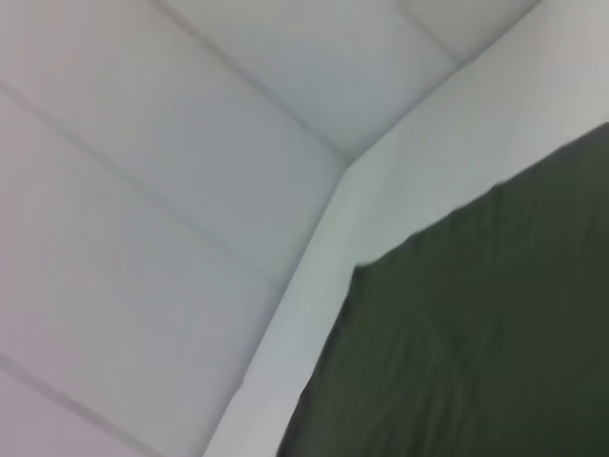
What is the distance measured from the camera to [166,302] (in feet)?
3.590

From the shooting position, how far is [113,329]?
40.49 inches

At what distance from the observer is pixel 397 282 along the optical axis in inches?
28.94

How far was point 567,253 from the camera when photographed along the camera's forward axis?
0.475 metres

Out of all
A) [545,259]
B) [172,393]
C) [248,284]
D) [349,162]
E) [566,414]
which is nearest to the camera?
[566,414]

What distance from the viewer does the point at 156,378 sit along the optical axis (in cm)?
103.1

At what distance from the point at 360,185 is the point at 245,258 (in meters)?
0.286

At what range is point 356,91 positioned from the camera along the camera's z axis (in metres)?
1.270

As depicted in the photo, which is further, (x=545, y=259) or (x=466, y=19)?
(x=466, y=19)

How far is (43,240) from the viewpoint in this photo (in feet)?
3.376

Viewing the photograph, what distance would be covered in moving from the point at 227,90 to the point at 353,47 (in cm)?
32.4

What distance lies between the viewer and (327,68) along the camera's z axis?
1.257 metres

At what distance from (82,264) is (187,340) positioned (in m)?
0.235

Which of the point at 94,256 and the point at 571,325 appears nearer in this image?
the point at 571,325

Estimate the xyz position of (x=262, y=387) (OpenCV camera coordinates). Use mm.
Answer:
(-78, 257, 945)

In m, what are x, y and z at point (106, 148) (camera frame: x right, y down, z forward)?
(-0.404, -0.164, 1.150)

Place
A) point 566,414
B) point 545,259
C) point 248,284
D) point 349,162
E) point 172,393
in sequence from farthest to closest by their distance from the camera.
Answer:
point 349,162 > point 248,284 > point 172,393 > point 545,259 > point 566,414

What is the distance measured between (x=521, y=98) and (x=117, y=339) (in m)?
0.764

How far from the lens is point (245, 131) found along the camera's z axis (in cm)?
132.8

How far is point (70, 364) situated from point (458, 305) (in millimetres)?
694

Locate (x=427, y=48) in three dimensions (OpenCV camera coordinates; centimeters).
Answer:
(22.7, -35.1, 111.6)

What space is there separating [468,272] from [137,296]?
26.91 inches

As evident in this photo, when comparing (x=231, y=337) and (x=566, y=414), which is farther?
(x=231, y=337)
